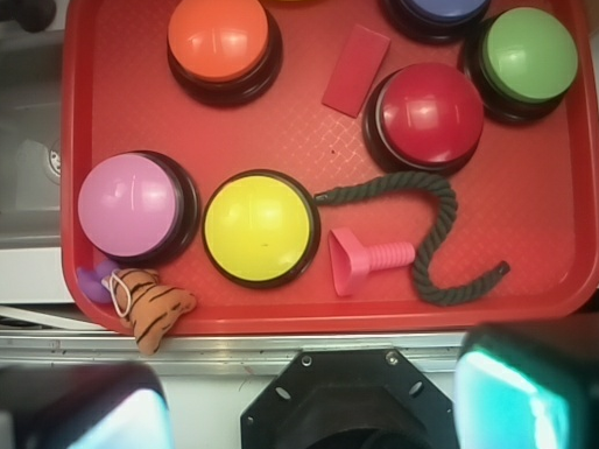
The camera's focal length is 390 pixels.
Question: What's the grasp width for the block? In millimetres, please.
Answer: 30 mm

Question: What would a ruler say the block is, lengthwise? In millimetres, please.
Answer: 62 mm

